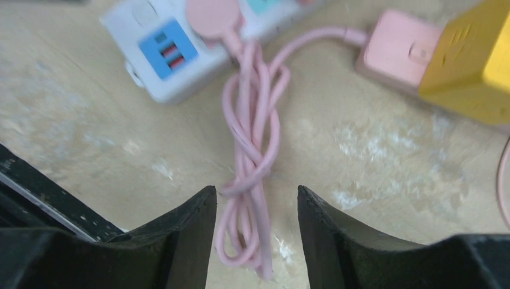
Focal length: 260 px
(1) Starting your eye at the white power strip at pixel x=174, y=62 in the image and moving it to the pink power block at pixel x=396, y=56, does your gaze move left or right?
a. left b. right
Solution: b
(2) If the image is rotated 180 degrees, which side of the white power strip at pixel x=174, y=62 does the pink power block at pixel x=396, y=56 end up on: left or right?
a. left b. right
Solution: a
